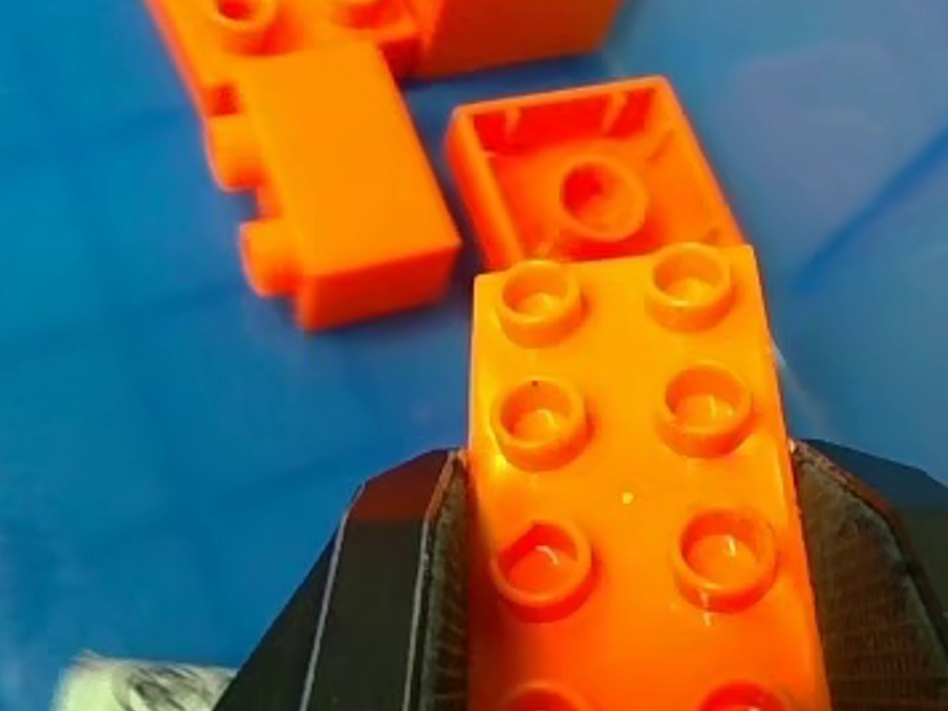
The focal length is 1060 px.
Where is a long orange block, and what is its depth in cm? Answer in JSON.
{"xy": [352, 238], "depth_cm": 12.4}
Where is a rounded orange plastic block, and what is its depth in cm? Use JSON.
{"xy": [648, 699], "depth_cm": 8.8}
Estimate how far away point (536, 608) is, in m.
0.09
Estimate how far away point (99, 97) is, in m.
0.14
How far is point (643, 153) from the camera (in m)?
0.15
